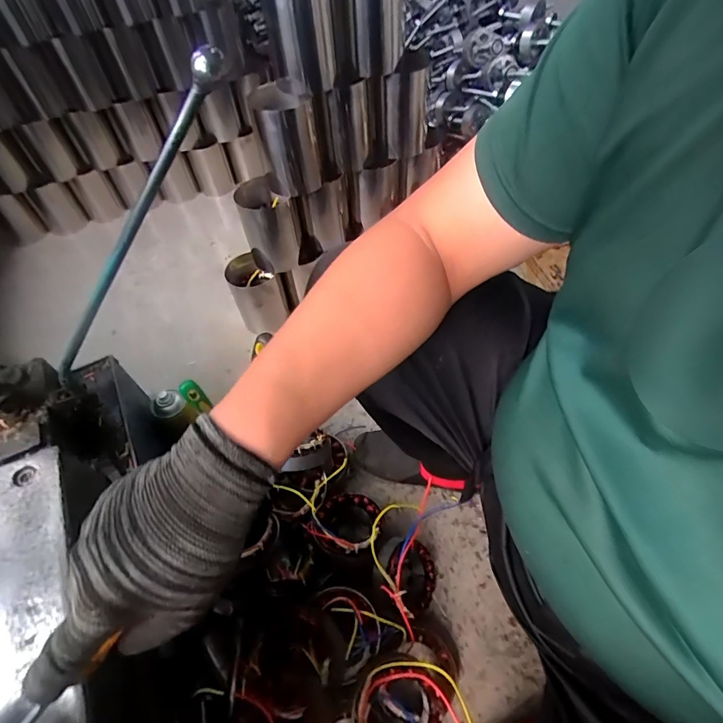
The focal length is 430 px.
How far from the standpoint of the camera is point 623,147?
0.23 metres

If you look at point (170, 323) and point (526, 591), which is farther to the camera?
point (170, 323)

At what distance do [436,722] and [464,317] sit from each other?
526 mm

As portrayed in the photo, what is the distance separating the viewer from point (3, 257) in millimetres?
1250

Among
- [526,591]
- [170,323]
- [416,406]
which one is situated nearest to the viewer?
[526,591]

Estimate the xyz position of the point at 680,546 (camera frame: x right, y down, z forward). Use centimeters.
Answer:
(15.5, 9.0, 20.9)

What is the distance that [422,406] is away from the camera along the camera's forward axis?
47.8 centimetres

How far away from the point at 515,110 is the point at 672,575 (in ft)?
0.94

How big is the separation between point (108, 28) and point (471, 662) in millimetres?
1528

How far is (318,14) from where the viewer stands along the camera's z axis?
2.311ft

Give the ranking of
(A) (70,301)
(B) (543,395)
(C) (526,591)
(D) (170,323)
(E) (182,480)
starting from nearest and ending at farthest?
(E) (182,480), (B) (543,395), (C) (526,591), (D) (170,323), (A) (70,301)

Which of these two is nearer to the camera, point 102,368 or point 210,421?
point 210,421

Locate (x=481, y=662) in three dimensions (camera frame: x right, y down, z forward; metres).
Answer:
(0.180, 0.452, 0.646)

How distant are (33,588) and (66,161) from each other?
1.26 meters

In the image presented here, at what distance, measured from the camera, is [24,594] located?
333mm

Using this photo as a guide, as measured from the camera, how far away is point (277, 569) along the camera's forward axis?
64.9 cm

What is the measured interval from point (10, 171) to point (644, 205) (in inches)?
59.86

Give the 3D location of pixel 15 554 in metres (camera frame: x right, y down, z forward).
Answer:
(-0.282, 0.157, 0.350)

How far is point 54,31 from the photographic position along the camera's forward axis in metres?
0.99

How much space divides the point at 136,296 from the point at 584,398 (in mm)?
1153

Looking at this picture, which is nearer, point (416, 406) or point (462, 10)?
point (416, 406)

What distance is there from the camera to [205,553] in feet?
0.82

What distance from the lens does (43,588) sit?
33.4 cm
